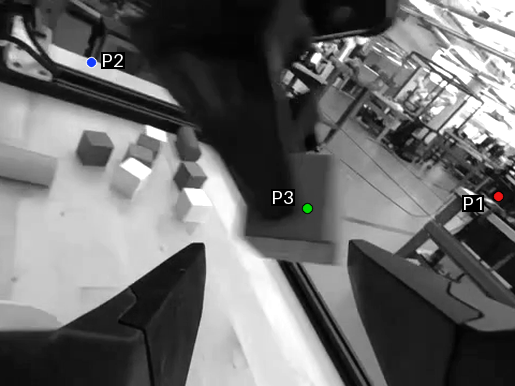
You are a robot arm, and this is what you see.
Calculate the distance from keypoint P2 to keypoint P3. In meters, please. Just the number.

0.61

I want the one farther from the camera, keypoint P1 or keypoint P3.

keypoint P1

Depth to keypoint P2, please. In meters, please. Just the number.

0.58

